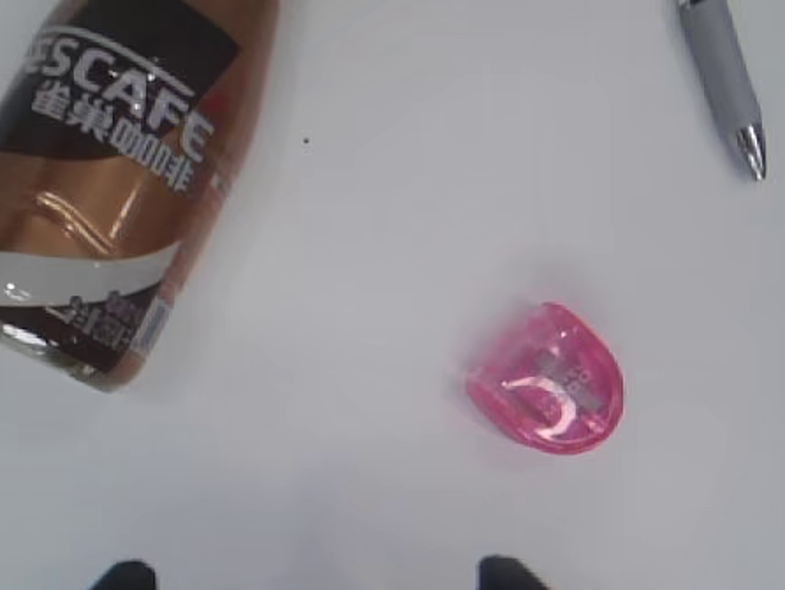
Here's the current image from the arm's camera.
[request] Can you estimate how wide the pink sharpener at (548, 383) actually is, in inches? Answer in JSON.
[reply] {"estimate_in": 1.6}
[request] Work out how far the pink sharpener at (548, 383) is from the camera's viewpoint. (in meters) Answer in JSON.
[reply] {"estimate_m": 0.247}
